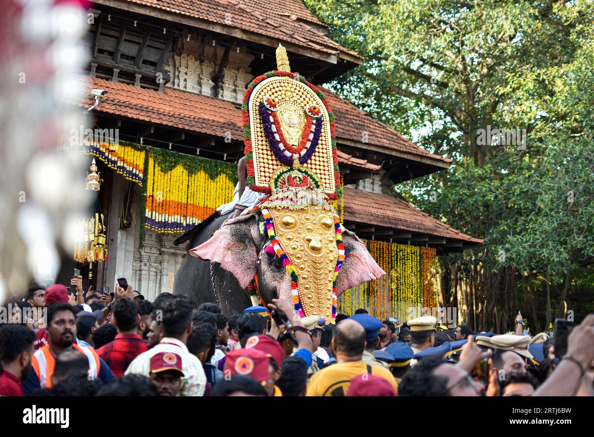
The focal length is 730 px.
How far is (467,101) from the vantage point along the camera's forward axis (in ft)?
64.5

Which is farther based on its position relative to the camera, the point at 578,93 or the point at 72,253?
the point at 578,93

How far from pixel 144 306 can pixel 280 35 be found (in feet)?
31.0

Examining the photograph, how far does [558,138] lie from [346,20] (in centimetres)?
672

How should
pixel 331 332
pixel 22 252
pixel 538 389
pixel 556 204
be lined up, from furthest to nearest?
1. pixel 556 204
2. pixel 22 252
3. pixel 331 332
4. pixel 538 389

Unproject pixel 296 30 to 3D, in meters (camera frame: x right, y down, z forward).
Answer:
(-0.02, -4.11, 15.95)

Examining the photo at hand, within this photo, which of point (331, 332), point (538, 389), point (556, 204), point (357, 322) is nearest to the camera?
point (538, 389)

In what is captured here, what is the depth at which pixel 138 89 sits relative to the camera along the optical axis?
493 inches

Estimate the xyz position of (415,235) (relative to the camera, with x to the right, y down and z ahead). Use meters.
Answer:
(2.56, 0.37, 15.78)

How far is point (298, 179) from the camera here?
8469 mm

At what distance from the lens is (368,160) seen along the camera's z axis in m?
16.1

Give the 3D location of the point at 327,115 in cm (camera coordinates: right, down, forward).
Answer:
(38, -129, 913)

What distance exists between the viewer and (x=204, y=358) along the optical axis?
4.48 metres

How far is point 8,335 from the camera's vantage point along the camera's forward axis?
4004mm

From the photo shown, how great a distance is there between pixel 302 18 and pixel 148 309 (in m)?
13.2

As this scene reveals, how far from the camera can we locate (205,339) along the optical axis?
174 inches

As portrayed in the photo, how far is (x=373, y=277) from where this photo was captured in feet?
27.8

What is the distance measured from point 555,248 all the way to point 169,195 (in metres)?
8.37

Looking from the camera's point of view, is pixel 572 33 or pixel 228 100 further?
pixel 572 33

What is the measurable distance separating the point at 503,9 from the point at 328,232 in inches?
454

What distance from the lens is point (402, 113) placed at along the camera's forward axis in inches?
815

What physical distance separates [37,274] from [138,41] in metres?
4.47
